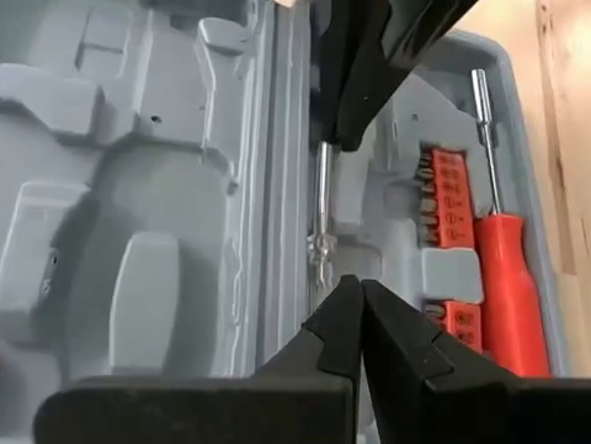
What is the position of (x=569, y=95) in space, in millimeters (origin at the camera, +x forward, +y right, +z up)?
(246, 178, 82)

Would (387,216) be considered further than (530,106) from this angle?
No

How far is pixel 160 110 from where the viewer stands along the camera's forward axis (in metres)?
0.162

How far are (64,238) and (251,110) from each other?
80mm

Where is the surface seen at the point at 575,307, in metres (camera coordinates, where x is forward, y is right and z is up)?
(0.194, 0.144, -0.044)

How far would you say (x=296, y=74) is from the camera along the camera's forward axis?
0.158 meters

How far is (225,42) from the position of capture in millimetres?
169

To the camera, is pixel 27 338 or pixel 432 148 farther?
pixel 432 148

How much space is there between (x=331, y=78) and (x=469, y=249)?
92mm

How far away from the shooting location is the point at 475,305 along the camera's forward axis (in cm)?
15.7

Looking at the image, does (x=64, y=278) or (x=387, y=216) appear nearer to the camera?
(x=64, y=278)

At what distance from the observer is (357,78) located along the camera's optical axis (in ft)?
0.430

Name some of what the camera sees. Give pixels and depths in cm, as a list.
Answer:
- thin metal rod (320, 210): 14.8 cm
- orange screwdriver (514, 296): 15.7 cm
- orange bit holder (447, 199): 17.2 cm

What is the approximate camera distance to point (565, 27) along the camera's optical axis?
26.9 centimetres

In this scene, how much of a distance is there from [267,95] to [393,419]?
0.122m

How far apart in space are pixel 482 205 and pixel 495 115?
0.057 m

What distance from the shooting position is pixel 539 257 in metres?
0.169

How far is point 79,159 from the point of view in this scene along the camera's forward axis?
0.486 feet
